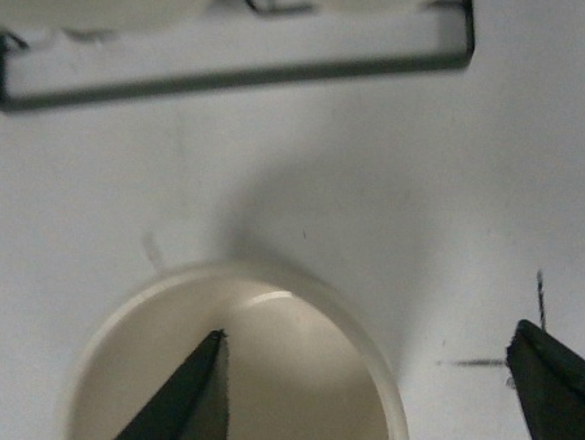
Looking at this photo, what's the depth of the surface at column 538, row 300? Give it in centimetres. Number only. 20.1
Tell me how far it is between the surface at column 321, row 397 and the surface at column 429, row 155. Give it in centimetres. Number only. 10.9
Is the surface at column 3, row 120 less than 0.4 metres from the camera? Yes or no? Yes
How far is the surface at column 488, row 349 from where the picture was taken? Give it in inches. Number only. 8.0
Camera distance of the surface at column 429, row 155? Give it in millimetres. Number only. 215
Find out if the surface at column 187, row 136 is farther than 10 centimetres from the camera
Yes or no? Yes
